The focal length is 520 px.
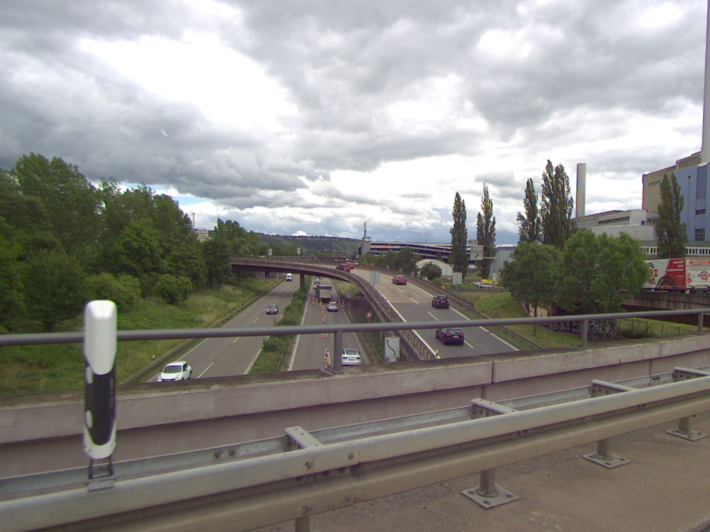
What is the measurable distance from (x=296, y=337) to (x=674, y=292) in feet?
130

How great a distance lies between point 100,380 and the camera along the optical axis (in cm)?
4085

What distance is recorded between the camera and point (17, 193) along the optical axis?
67.0m

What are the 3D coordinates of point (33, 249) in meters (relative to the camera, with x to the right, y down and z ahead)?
(-35.51, -1.77, 60.14)

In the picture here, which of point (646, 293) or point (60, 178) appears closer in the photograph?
point (646, 293)

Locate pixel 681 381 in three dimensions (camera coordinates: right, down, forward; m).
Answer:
(2.60, 0.88, 3.93)

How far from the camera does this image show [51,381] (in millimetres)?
37540

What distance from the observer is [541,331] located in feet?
179

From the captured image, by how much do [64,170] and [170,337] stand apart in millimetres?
39642

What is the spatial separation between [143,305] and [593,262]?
2342 inches

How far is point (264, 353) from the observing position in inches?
1810

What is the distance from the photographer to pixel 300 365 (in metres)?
45.8

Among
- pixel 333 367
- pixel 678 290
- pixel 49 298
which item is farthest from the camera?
pixel 49 298

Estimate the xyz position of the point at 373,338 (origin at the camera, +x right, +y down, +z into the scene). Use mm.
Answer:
(2144, 7733, 56557)

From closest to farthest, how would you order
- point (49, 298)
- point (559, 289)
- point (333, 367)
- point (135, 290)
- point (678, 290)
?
point (678, 290)
point (559, 289)
point (333, 367)
point (49, 298)
point (135, 290)

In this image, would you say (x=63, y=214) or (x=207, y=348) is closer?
(x=207, y=348)

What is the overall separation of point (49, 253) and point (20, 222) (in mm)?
22588

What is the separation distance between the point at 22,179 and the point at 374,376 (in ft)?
195

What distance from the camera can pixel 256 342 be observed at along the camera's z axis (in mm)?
57727

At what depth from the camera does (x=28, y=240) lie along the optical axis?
198 feet

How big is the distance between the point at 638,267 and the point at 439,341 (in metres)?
16.4

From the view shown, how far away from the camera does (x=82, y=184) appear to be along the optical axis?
79107mm
